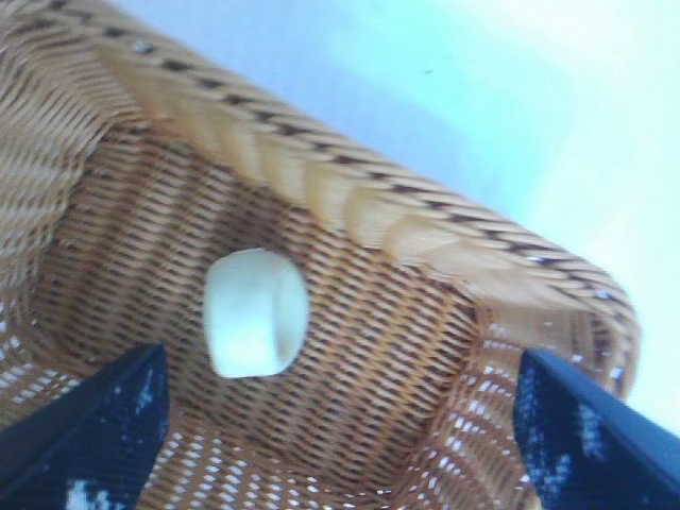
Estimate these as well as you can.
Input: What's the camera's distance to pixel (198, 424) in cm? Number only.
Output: 28.6
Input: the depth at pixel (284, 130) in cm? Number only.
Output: 20.0
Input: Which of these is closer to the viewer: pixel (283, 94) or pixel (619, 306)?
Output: pixel (619, 306)
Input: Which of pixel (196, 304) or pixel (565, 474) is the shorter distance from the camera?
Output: pixel (565, 474)
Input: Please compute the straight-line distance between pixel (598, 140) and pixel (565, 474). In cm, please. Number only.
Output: 22.6
